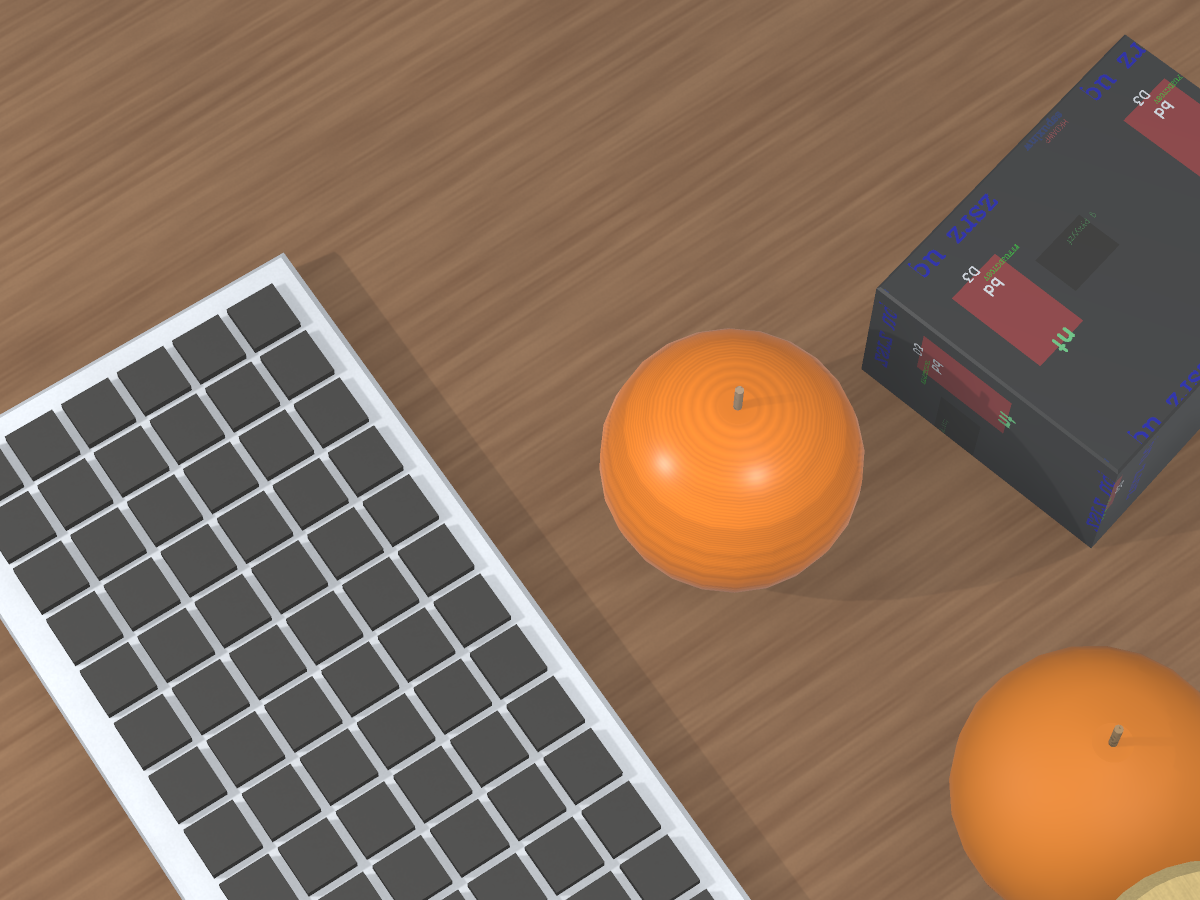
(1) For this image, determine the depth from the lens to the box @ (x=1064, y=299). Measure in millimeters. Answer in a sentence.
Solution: In this image, the depth of the box @ (x=1064, y=299) is roughly 951 mm.
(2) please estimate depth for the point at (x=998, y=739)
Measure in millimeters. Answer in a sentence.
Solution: The depth of the point at (x=998, y=739) is 885 mm.
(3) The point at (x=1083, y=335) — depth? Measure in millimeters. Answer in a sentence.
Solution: Along the camera's viewing axis, the point at (x=1083, y=335) is 946 mm out.
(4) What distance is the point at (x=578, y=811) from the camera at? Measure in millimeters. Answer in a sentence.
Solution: The distance between the lens and the point at (x=578, y=811) is 924 mm.
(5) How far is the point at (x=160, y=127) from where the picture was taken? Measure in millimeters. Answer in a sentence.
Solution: The distance between the lens and the point at (x=160, y=127) is 1034 mm.
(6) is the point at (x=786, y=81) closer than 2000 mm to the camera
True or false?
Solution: true
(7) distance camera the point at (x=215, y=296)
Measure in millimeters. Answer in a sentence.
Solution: Measured from the camera, the point at (x=215, y=296) is 992 mm away.
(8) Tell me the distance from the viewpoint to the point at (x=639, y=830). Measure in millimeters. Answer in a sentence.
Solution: From the lens, the point at (x=639, y=830) is about 919 mm away.
